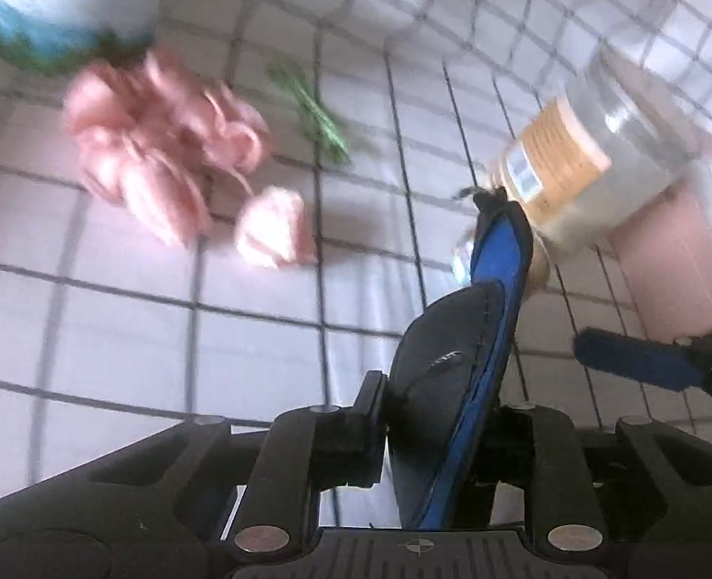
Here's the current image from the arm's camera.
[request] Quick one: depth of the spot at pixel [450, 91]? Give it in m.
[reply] 0.328
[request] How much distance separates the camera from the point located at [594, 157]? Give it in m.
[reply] 0.222
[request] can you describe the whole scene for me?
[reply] a dark gripper is holding a black and blue item over a white surface with a grid of dark lines. some crumpled pink things and a small green object sit toward the upper left, and a labelled jar is on the right next to something pink.
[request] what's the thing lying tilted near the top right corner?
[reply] it's a clear jar with an orange-yellow label.
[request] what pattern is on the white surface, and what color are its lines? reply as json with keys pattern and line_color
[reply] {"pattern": "grid", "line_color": "dark grey"}
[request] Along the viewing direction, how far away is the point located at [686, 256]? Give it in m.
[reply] 0.273
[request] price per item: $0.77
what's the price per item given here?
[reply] the price per item is $0.77.
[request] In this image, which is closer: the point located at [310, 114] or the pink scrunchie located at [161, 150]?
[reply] pink scrunchie
